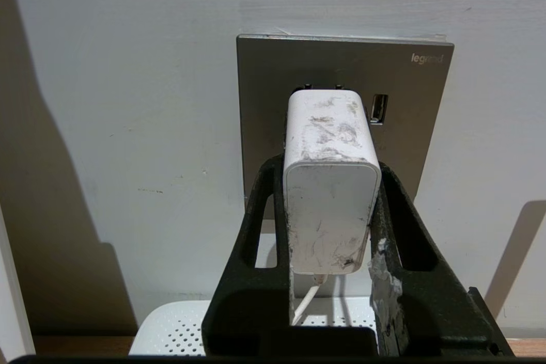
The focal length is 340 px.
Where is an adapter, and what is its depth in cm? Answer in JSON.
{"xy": [329, 199], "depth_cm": 10.7}
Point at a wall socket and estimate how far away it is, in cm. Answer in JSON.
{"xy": [276, 85], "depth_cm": 14.1}
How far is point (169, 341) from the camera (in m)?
0.186
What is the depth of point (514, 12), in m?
0.136
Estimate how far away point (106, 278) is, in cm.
20.1
